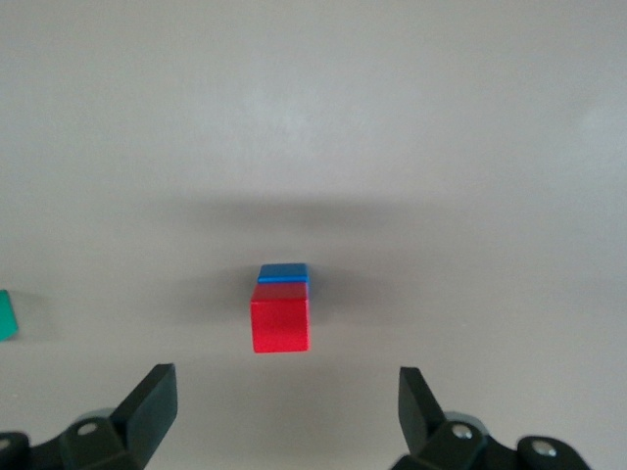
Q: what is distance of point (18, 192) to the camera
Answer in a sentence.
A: The camera is separated from point (18, 192) by 38.5 centimetres.
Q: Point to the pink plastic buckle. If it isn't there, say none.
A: none
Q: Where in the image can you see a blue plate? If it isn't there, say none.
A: none
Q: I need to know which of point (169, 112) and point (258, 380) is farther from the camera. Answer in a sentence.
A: For point (169, 112) versus point (258, 380), the deeper object is point (258, 380).
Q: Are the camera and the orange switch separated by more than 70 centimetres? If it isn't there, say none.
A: none
